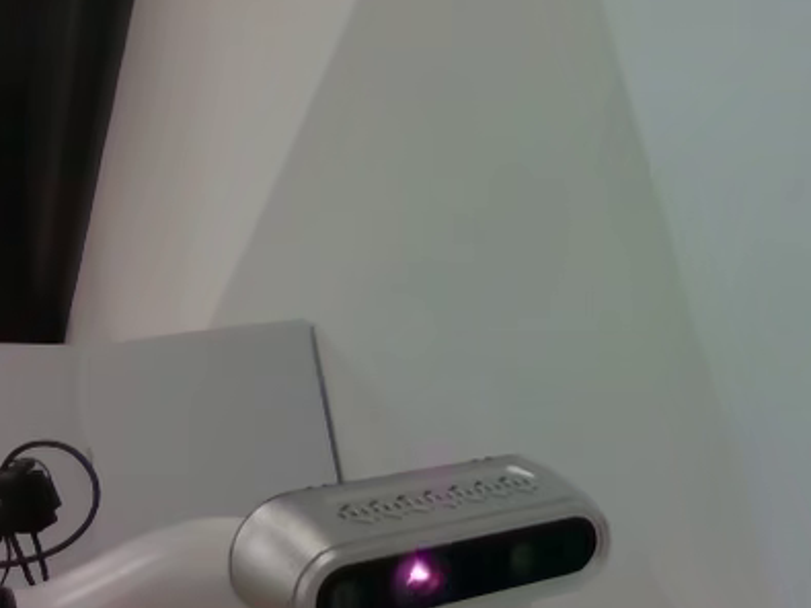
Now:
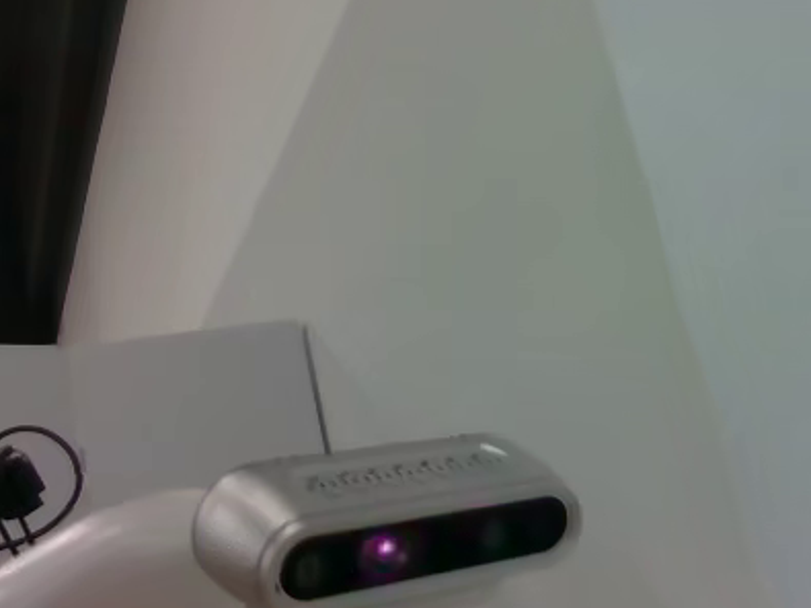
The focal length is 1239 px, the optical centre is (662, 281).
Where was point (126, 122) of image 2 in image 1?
[133, 121]
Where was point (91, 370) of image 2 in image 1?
[99, 370]
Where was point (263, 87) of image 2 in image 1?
[270, 86]
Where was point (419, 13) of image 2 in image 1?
[426, 12]
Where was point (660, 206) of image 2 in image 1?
[667, 207]
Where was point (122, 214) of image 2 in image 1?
[129, 213]
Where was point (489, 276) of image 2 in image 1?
[496, 276]
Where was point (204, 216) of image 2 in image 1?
[211, 215]
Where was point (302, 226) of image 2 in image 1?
[309, 226]
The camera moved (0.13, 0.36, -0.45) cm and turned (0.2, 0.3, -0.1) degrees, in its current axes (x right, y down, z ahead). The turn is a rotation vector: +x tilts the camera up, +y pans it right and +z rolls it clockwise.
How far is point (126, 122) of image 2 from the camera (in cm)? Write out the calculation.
Same point in image 1: (133, 121)
Lens distortion: small
With the camera's turn undone = (133, 121) rotated by (-0.2, -0.3, 0.1) degrees = (126, 124)
Disparity in y = 124 − 122 = 2 px, too small to triangulate
Depth ≈ 365.6 cm
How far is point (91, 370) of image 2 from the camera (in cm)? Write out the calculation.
Same point in image 1: (99, 370)
Lens distortion: small
With the camera's turn undone = (99, 370) rotated by (-0.2, -0.3, 0.1) degrees = (91, 374)
Disparity in y = 374 − 370 = 4 px, too small to triangulate
Depth ≈ 202.7 cm
